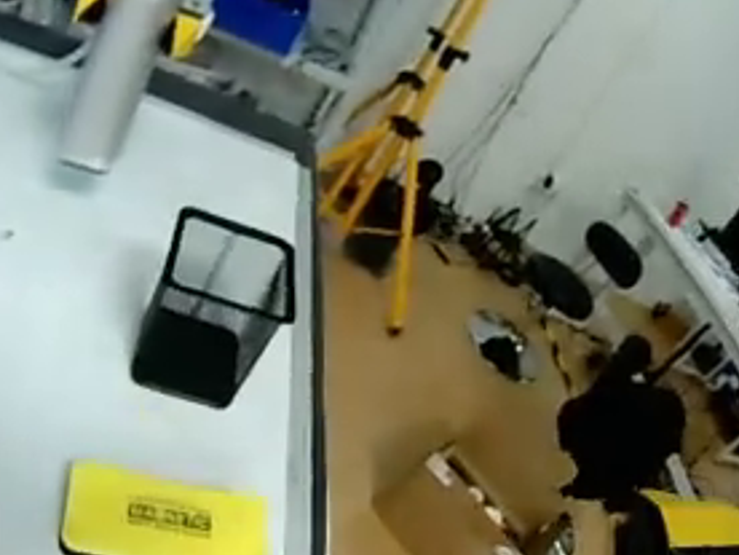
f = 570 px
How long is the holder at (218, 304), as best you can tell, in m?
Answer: 0.121 m
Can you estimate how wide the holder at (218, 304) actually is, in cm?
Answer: 7.0 cm
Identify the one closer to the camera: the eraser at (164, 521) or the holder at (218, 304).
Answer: the eraser
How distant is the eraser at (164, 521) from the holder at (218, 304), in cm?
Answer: 12.1 cm
